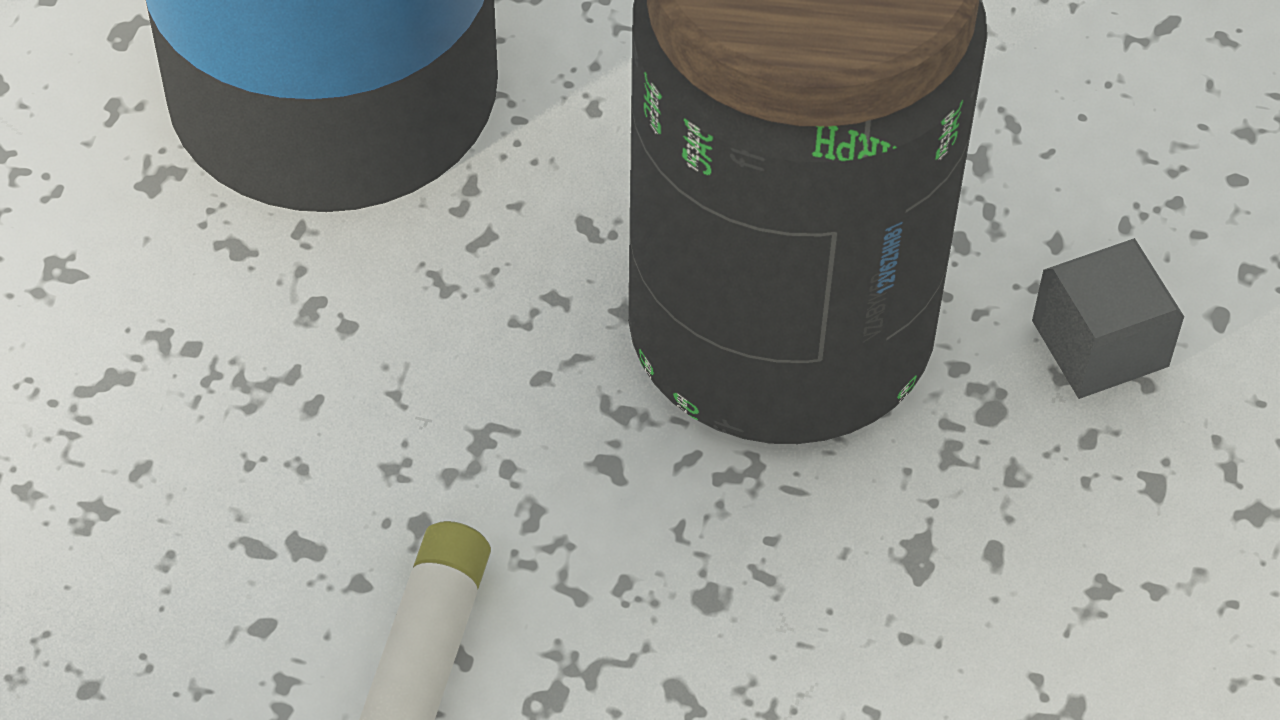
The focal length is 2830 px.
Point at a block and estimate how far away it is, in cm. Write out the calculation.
Location: (1107, 318)
Edges: (1044, 340), (1170, 295)
Span in pixels = sqrt((1170 - 1044)**2 + (340 - 295)**2) = 134 px
Real span ~ 2.9 cm
Depth = focal length * real span / span in pixels = 2830 * 2.9 / 134 = 61.2 cm
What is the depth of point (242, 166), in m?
0.622
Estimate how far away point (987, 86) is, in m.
0.651
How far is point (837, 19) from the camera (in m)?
0.502
